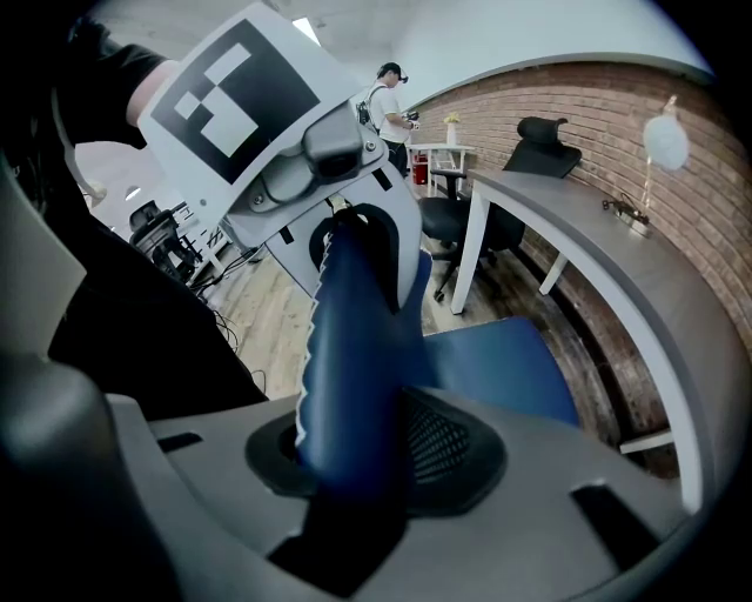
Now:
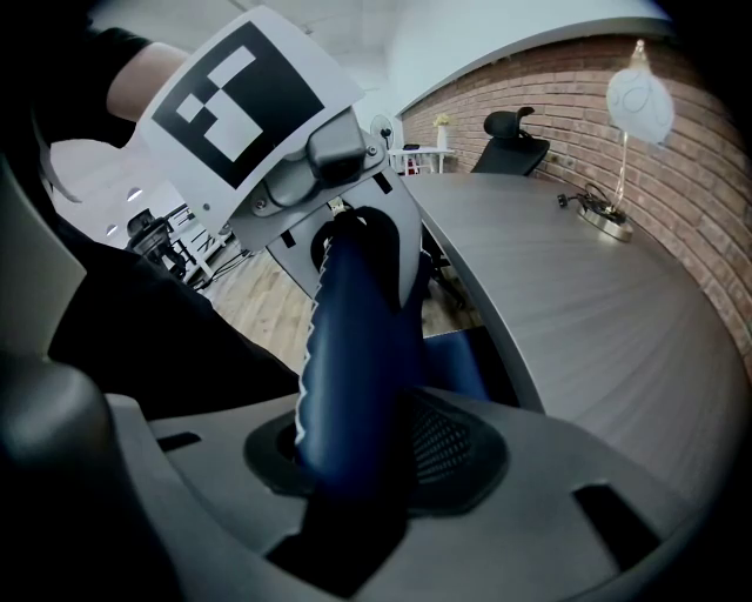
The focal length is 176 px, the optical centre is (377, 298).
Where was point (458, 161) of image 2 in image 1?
[478, 158]
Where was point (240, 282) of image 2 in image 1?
[257, 278]
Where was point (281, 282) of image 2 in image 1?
hidden
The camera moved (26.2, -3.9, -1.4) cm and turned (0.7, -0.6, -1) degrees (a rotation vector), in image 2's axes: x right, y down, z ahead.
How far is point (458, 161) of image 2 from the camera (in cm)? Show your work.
In image 1: (478, 158)
Lens distortion: too large to triangulate
Depth ≈ 136.2 cm
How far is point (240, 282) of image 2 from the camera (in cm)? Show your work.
In image 1: (257, 278)
Lens distortion: too large to triangulate
Depth ≈ 155.0 cm
